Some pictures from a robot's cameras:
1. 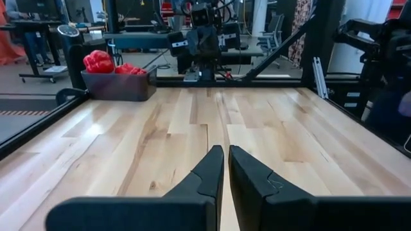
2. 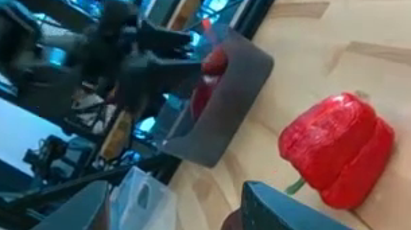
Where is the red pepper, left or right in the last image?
right
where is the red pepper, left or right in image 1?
left
